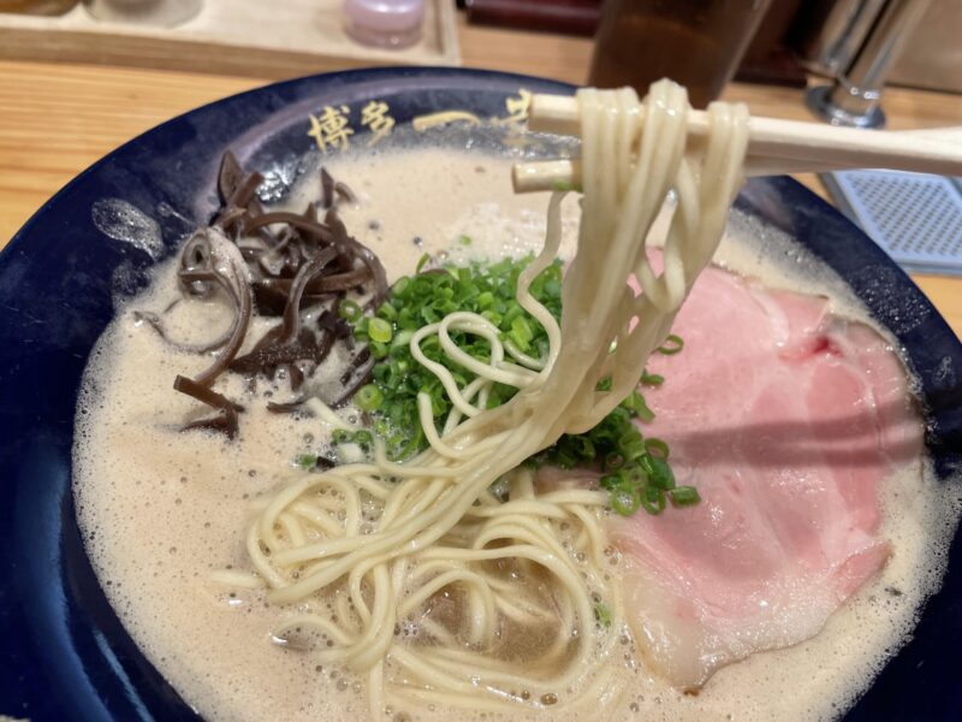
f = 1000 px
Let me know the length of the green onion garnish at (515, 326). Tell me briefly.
It measures roughly 0.090m.

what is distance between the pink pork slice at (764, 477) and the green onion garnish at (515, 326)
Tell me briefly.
The distance is about 0.065m.

